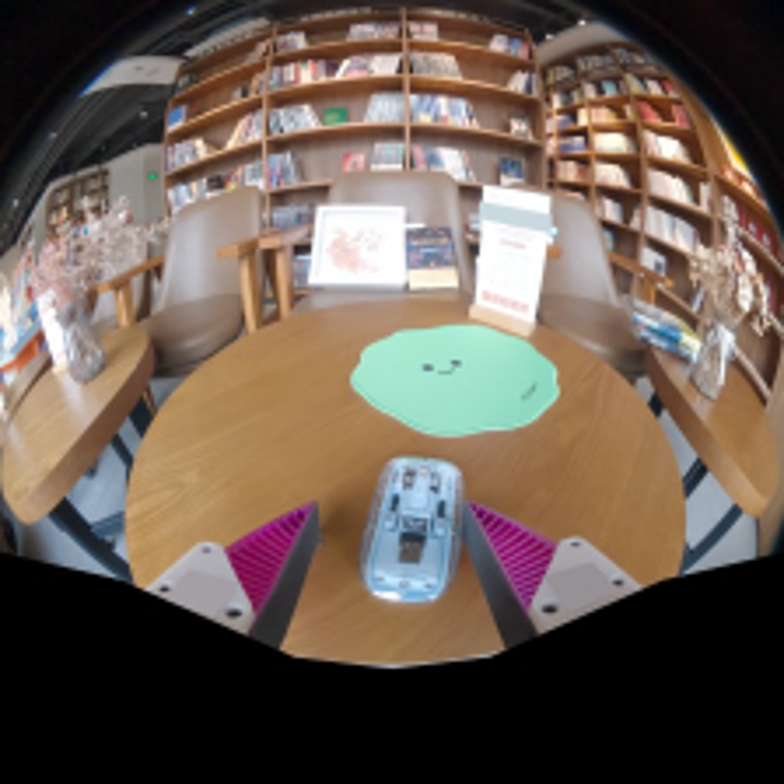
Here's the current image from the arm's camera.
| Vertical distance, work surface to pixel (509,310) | 2.8 centimetres. |
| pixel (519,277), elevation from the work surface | 8.5 centimetres. |
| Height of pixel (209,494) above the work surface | 0.0 centimetres. |
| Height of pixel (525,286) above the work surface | 7.4 centimetres. |
